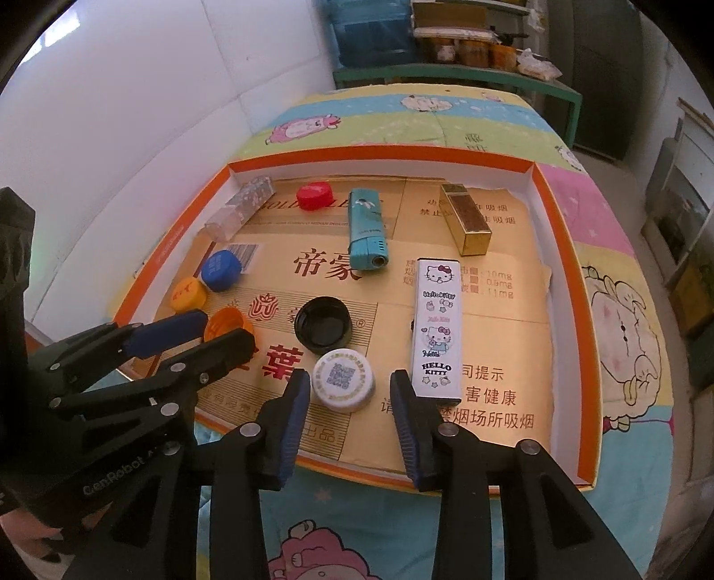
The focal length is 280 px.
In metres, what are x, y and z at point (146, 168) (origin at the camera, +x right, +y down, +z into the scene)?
(-0.251, -0.167, 0.235)

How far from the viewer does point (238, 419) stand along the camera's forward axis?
133mm

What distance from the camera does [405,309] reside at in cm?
15.0

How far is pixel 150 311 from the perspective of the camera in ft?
0.61

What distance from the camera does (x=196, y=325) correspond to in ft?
0.52

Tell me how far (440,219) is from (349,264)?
76 mm

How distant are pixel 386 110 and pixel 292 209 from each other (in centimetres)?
27.6

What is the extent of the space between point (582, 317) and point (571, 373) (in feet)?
0.10

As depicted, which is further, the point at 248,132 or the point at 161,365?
the point at 248,132

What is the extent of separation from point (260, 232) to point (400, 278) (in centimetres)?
11.9

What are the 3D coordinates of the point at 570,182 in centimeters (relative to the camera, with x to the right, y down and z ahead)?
(23.1, -13.0, 20.1)

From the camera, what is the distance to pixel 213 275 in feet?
0.57

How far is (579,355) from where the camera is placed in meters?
0.10

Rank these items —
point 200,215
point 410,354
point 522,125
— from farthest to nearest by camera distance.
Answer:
point 522,125, point 200,215, point 410,354

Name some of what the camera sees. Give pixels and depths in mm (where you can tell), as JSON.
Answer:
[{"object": "Hello Kitty lighter", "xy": [438, 326], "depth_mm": 130}, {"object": "white cap", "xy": [342, 379], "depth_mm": 124}, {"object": "teal lighter", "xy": [366, 228], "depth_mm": 168}, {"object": "gold lighter", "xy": [467, 219], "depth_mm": 155}, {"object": "clear case", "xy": [237, 208]}, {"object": "red cap", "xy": [315, 196], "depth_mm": 209}]

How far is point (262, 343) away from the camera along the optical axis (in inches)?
6.15

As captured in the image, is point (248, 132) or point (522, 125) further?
point (248, 132)

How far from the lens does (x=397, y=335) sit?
144mm
